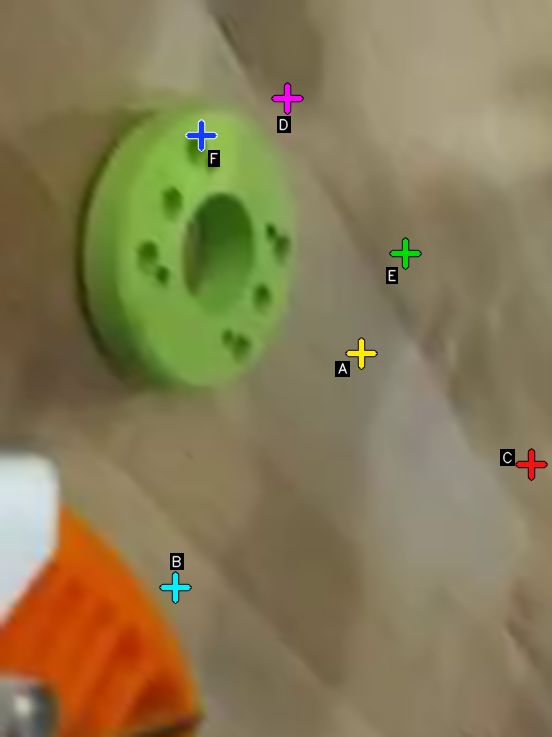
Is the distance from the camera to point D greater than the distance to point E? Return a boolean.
False

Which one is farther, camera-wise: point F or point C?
Point C

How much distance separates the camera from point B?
~18 inches

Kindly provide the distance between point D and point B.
~7 inches

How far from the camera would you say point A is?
~21 inches

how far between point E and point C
~7 inches

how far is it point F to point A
~6 inches

